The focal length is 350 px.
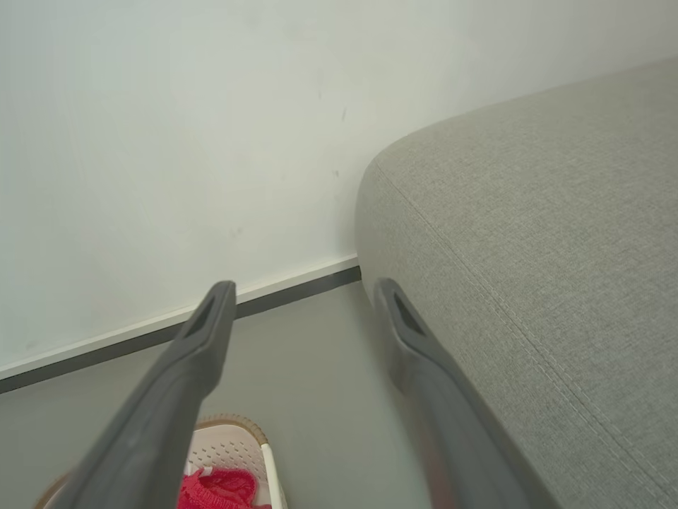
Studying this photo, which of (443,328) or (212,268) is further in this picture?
(212,268)

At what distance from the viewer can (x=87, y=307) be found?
608 millimetres

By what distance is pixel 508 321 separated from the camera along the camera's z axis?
0.234m

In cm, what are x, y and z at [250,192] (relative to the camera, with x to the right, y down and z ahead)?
(-14.6, -10.2, 56.6)

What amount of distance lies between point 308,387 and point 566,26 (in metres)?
0.689

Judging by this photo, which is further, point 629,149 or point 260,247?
point 260,247

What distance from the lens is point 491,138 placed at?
36.1cm

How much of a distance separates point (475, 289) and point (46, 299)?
699 mm

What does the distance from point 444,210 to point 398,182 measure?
0.083 meters

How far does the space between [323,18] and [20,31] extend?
376 millimetres

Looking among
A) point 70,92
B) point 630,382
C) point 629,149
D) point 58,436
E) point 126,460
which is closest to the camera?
point 126,460

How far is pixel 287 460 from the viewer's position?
0.479 m

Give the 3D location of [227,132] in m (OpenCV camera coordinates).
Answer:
(-0.165, -0.180, 0.503)

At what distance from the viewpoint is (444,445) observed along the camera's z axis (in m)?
0.064

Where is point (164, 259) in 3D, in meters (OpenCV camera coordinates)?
(-0.309, 0.010, 0.594)

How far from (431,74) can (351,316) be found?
42.5cm

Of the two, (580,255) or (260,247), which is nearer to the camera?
(580,255)

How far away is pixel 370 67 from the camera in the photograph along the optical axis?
1.652 feet

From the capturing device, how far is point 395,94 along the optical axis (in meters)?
0.534

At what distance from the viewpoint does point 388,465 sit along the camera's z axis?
1.484ft

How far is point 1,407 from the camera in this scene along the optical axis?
645mm

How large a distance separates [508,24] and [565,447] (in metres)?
0.564

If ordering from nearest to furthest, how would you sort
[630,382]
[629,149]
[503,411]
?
[630,382]
[503,411]
[629,149]
